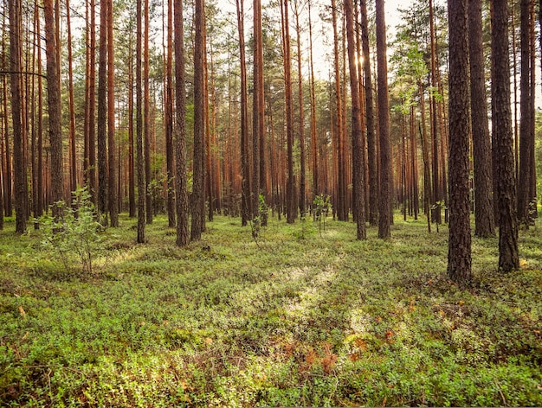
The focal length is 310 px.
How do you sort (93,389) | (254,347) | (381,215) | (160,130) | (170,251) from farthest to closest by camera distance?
1. (160,130)
2. (381,215)
3. (170,251)
4. (254,347)
5. (93,389)

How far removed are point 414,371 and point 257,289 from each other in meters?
3.66

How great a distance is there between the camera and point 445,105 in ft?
85.6

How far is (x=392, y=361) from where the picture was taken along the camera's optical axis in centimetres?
344

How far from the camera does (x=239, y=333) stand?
4.42m

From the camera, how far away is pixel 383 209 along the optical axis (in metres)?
12.5

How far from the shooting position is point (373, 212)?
17.6 m

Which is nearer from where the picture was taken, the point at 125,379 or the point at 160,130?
the point at 125,379

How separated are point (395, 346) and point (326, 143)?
35372 mm

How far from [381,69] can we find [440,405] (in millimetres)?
11591

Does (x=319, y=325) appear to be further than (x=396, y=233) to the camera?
No

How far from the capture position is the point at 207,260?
9.41 meters

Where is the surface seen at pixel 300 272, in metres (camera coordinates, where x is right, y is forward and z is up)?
(0.73, 7.84, -1.74)

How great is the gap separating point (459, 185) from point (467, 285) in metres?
1.99

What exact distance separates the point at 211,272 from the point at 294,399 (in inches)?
206

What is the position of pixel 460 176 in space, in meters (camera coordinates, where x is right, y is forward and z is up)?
(3.81, 6.23, 0.55)

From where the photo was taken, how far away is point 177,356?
3676 mm

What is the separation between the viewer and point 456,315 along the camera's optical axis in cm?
473

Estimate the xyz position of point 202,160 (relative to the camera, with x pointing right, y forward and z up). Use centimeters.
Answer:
(-287, 1290, 182)

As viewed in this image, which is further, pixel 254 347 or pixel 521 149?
pixel 521 149

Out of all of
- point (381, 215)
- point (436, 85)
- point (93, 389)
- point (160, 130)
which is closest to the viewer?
point (93, 389)

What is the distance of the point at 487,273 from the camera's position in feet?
21.9

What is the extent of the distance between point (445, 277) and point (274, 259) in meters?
4.61
